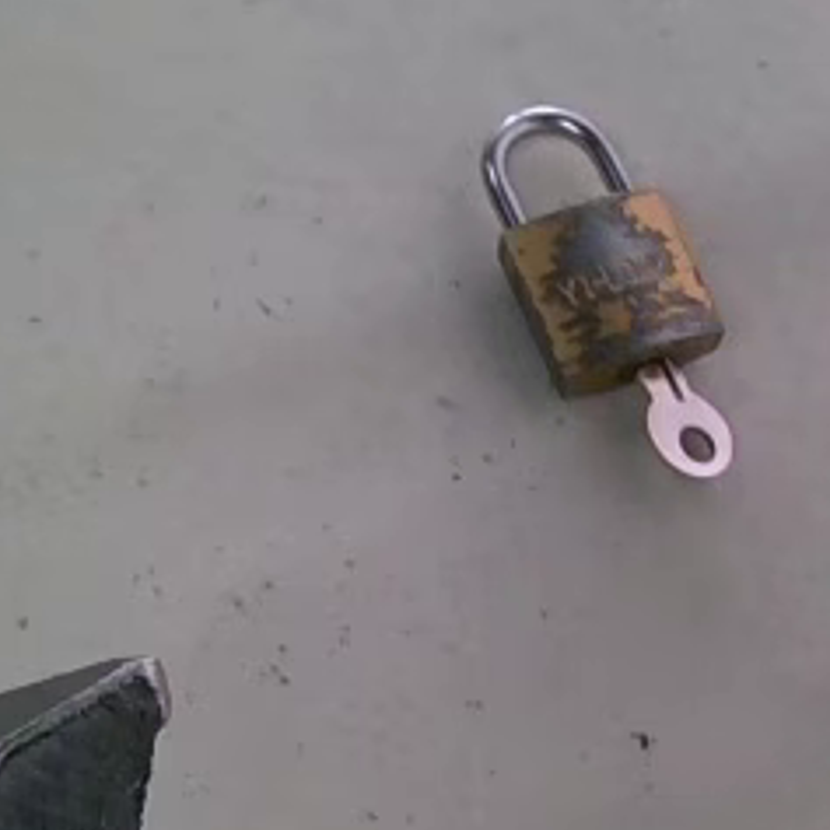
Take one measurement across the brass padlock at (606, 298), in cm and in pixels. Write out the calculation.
Real size: about 2.4 cm
Endpoints: (535, 331), (694, 259)
Size in the image = sqrt((694 - 535)^2 + (331 - 259)^2) = 175 px
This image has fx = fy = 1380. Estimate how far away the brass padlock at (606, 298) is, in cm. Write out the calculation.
Depth = focal length * real size / size in the image = 1380 * 2.4 / 175 = 18.9 cm
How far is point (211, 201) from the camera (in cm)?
19.4
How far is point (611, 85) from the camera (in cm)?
20.4
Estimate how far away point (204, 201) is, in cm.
19.4
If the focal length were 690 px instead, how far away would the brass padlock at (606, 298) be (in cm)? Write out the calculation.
Depth = focal length * real size / size in the image = 690 * 2.4 / 175 = 9.5 cm
